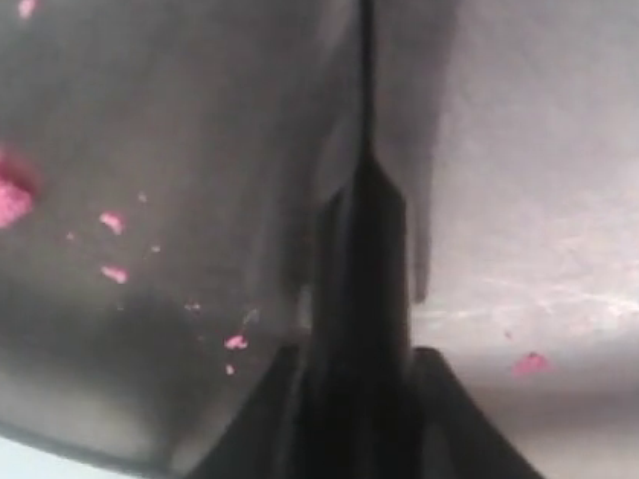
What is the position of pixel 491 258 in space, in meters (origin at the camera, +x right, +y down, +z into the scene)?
(0.026, 0.003, 0.114)

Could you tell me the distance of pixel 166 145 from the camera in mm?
105

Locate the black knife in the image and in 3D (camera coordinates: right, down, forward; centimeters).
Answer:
[363, 238], at (0.6, 0.0, 10.7)

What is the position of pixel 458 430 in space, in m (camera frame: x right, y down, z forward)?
(0.018, 0.025, 0.099)

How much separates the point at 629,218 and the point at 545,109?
2.4 centimetres

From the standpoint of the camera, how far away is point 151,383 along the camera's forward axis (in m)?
0.129

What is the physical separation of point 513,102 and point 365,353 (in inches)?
1.57

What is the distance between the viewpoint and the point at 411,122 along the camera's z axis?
0.335 ft

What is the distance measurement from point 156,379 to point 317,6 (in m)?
0.068

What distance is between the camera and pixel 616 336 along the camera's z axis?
122mm

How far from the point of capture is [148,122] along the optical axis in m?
0.103

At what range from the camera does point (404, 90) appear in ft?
0.327

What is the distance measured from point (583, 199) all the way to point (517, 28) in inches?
1.12

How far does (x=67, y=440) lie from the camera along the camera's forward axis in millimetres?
131

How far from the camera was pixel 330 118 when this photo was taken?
10.3 cm
